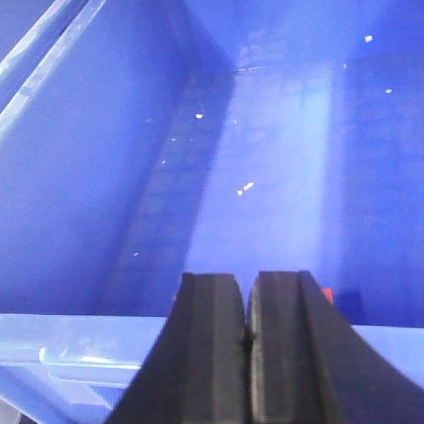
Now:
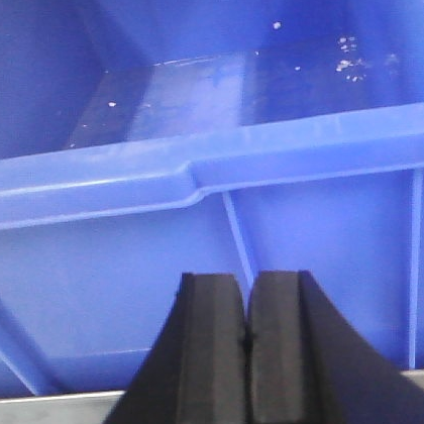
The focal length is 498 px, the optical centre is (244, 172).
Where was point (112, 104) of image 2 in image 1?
[199, 116]
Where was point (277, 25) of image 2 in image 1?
[369, 38]
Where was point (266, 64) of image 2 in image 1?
[355, 81]
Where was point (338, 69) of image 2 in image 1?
out of view
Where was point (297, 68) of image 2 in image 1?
[388, 90]
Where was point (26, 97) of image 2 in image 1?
[125, 122]
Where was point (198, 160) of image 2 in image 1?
hidden
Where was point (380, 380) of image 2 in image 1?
on the gripper
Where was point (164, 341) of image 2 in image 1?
on the gripper
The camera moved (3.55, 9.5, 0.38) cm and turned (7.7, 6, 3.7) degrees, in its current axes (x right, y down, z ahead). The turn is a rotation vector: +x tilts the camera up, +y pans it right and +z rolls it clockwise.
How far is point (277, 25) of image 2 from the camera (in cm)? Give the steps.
Same point in image 1: (369, 38)
Lens distortion: small
Without the rotation = (369, 38) rotated by (-7.7, -6, -3.7) degrees = (306, 104)
Disparity in y = 104 − 25 = 79 px
Pixels from centre = 104 − 172 = -68 px
Depth = (focal length × move down − pixels from centre × move ahead) / disparity = (498 × 9.5 − (-68) × 0.38) / 79 = (4731 − (-25.84)) / 79 = 4756.84 / 79 = 60.2 cm
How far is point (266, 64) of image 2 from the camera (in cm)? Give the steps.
Same point in image 1: (355, 81)
Lens distortion: small
Without the rotation = (355, 81) rotated by (-7.7, -6, -3.7) degrees = (296, 145)
Disparity in y = 145 − 64 = 81 px
Pixels from centre = 145 − 172 = -27 px
Depth = (focal length × move down − pixels from centre × move ahead) / disparity = (498 × 9.5 − (-27) × 0.38) / 81 = (4731 − (-10.26)) / 81 = 4741.26 / 81 = 58.5 cm
